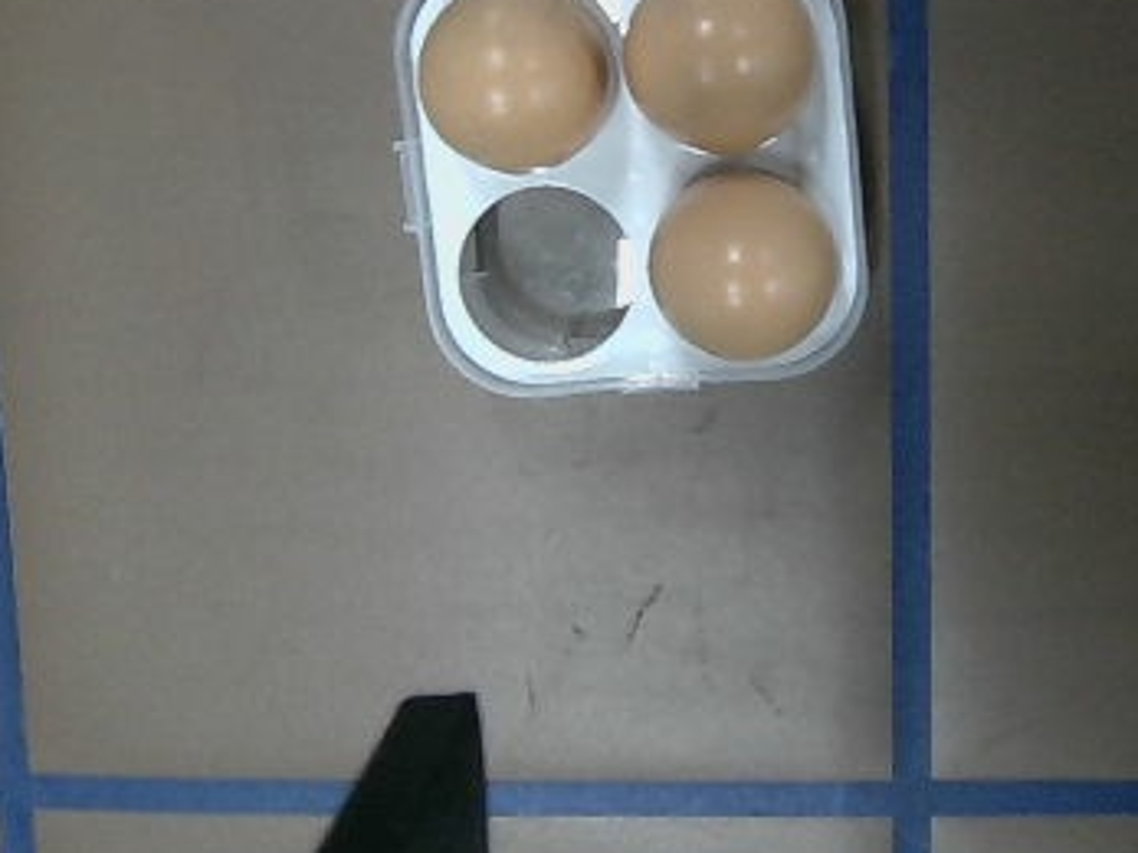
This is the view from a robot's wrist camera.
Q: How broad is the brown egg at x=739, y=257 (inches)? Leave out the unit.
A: 1.5
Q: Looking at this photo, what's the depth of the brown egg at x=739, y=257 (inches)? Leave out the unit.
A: 12.5
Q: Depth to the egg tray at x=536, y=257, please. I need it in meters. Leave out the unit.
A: 0.366
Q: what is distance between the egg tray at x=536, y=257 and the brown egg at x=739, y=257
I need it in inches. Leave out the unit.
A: 2.7
